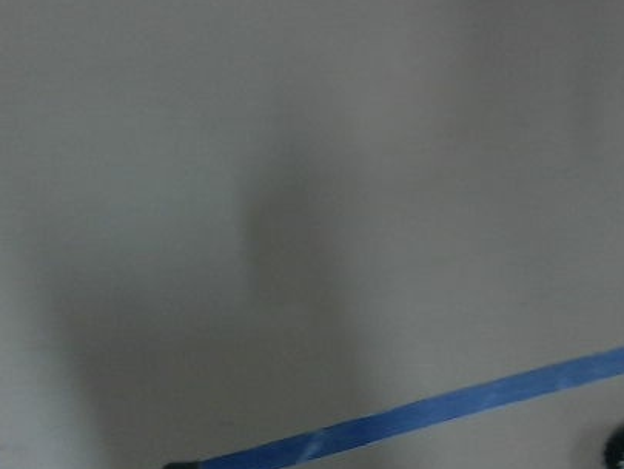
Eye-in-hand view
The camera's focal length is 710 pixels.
Could you estimate how far the surface at <409, 341> is from the camera? (Unit: mm) Just the number.
237
Could you estimate how far the surface at <353, 222> is from the camera? (Unit: mm) Just the number.
229
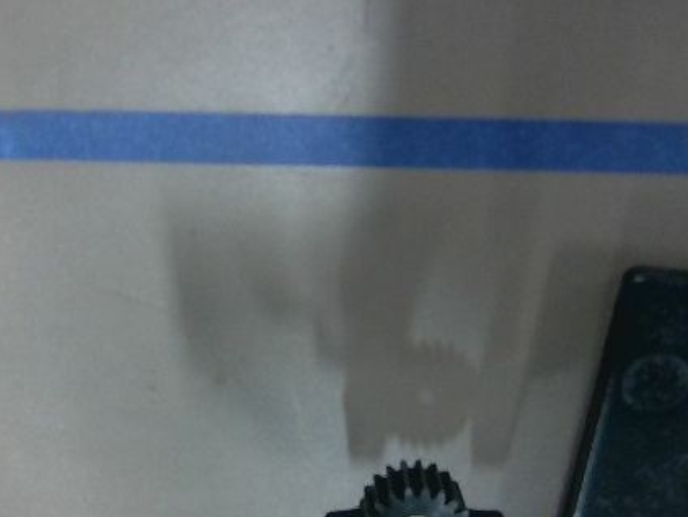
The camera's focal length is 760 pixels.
Could you estimate how far the surface at <418, 393> is from the camera? (Unit: mm) Just the number.
165
Could you estimate how far the surface at <483, 330> is from the camera? (Unit: mm) Just the number.
159
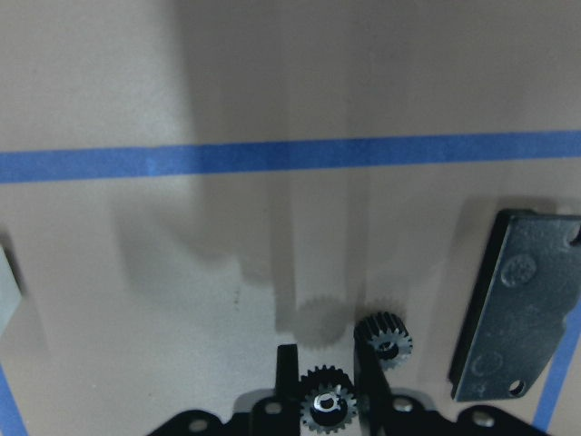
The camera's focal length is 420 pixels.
Could you estimate how far the surface at <65, 70> is from the camera? (Unit: mm) Just the number.
121
Could you estimate how far the surface at <409, 305> is from the camera? (Unit: mm) Just the number.
172
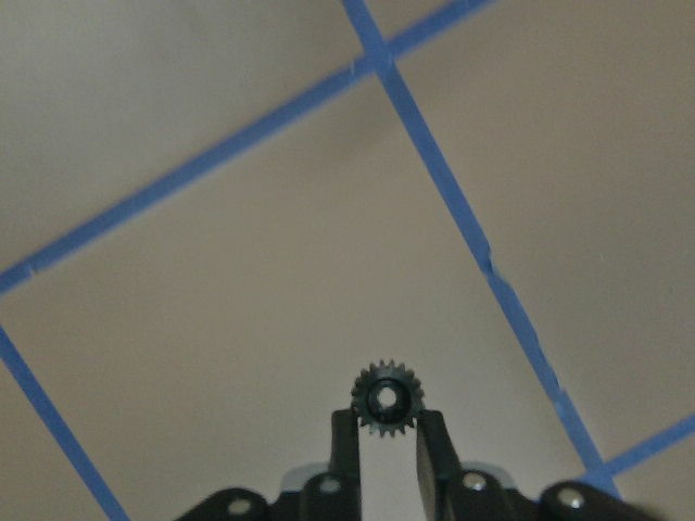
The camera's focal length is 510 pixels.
Could you estimate how far the surface at <211, 226> is from the camera? (Unit: mm) Just the number.
256
Could you estimate how far the surface at <447, 327> is from the camera? (Unit: mm) Just the number.
261
